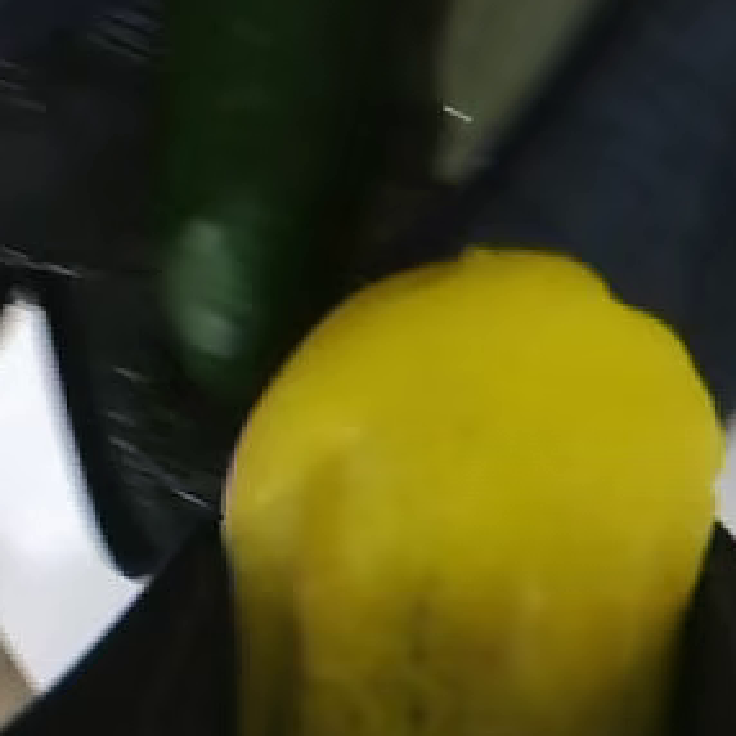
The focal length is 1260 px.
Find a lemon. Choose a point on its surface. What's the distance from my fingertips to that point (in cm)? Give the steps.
Where the fingertips would meet: at (451, 604), depth ≈ 12.1 cm
Lemon: at (472, 482), depth ≈ 10.3 cm
Ahead = object depth − fingertip depth = 10.3 − 12.1 = -1.8 cm
Right of the fingertips ≈ 0.2 cm
Down from the fingertips ≈ -1.4 cm
Total distance = √(ahead² + right² + down²) = √((-1.8)² + 0.2² + (-1.4)²) = 2.3 cm
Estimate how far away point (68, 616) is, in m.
0.405
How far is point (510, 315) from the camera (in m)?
0.111
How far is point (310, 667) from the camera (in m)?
0.104
